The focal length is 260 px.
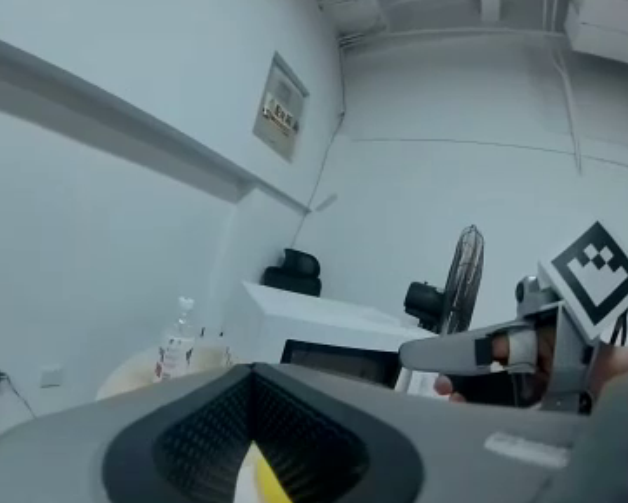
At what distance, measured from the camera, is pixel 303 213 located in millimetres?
1971

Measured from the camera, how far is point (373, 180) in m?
1.920

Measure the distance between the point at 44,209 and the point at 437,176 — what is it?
6.964 feet

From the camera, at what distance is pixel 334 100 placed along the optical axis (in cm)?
204.2

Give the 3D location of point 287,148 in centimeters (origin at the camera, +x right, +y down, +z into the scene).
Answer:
(-14.7, -65.4, 160.1)

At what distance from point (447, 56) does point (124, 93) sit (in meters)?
2.308

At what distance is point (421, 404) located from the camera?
8.1 cm

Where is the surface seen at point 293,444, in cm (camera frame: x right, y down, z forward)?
(-0.4, 6.9, 8.4)

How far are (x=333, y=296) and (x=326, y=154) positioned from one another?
1.116 meters

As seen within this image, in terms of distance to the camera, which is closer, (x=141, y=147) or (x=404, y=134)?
(x=141, y=147)

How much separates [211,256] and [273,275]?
1.373 feet

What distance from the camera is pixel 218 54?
0.947 metres

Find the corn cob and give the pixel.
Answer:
[282,495]

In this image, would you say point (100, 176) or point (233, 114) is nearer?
point (100, 176)

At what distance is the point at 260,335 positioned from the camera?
0.408 meters

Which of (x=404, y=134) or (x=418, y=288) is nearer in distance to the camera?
(x=418, y=288)

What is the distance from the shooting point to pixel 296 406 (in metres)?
0.084

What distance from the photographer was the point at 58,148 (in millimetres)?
578
